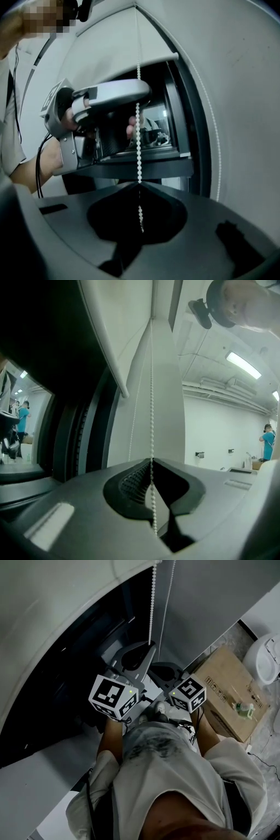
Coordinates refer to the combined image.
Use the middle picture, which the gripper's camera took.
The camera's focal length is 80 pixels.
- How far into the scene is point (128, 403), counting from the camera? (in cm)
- Depth: 27.5 centimetres.
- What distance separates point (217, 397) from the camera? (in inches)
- 70.0 inches.
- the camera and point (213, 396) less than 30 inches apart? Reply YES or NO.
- NO
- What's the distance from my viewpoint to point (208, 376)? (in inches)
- Close to 58.4 inches.
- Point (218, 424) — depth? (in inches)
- Point (218, 424) sits about 65.8 inches away.
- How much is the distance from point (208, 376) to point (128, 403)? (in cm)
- Roughly 235.0 centimetres in a straight line.
